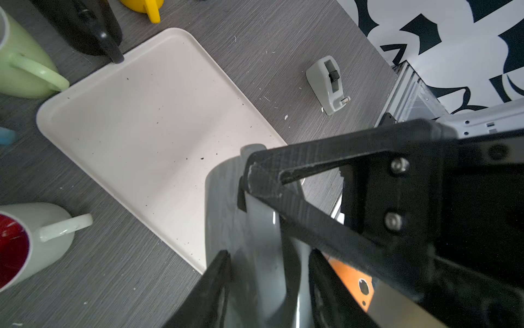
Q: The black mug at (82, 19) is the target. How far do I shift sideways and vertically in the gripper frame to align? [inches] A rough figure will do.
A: The gripper should go 9 in to the left and 5 in up.
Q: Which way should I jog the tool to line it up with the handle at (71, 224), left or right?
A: That's left.
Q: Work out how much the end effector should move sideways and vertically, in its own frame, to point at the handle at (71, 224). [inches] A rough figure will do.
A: To line the gripper up with the handle at (71, 224) in its own frame, it should move 9 in to the left and 3 in down.
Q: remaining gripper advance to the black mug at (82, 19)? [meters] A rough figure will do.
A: Something like 0.22 m.
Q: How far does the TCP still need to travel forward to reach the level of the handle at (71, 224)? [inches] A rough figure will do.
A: About 4 in, forward only.
